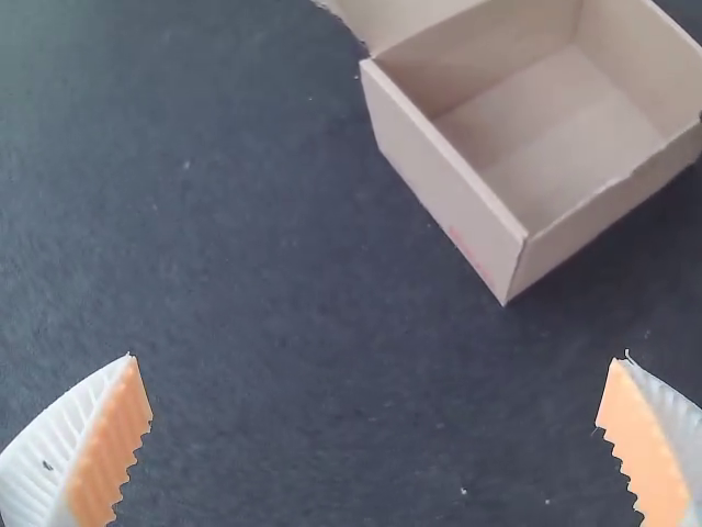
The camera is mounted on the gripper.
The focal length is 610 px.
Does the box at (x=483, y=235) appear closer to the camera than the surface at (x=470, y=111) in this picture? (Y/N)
Y

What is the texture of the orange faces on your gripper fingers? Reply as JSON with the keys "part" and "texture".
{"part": "orange finger faces", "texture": "ridged"}

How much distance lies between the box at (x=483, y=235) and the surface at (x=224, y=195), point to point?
17.3 centimetres

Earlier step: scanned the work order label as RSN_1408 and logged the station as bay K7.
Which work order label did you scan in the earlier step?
RSN_1408

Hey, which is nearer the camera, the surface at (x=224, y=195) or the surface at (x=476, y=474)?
The surface at (x=476, y=474)

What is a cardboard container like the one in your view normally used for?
Holding or packing items

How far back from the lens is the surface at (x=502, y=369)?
31.9 centimetres

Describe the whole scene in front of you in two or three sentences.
An open, empty cardboard box sits on a dark surface towards the upper right of the view. Two gripper fingers, white with orange ridged inner faces, reach in from the lower left and lower right corners. The surface between them is bare apart from a few tiny light specks.

